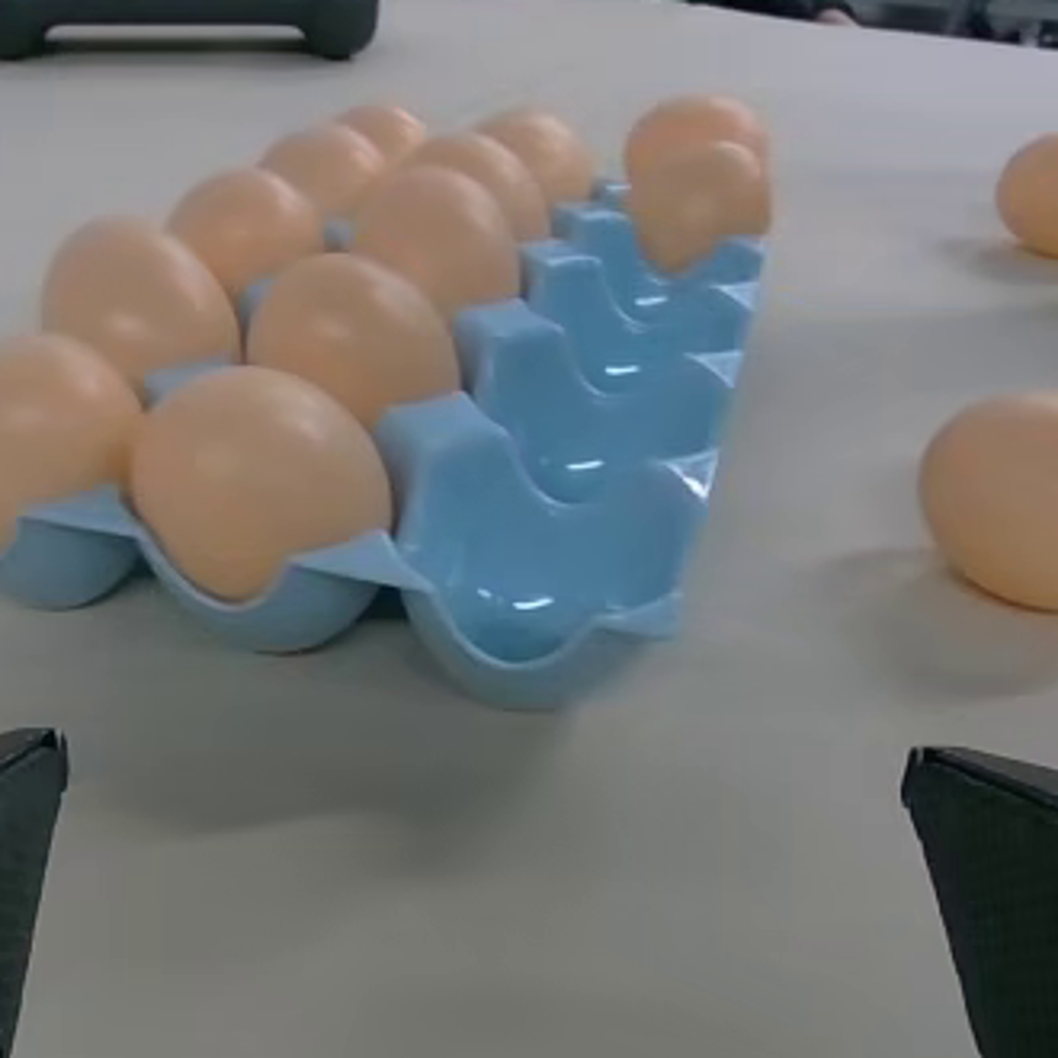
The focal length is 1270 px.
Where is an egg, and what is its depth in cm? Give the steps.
Location: (254, 472)
Opposite edges: (150, 527), (354, 420)
Size in the image = √((354 - 150)² + (527 - 420)²) = 230 px
True size ≈ 3.7 cm
Depth = focal length · true size / size in the image = 1270 · 3.7 / 230 = 20.4 cm
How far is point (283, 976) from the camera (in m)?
0.157
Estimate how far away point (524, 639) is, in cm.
20.0
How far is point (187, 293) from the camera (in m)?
0.245
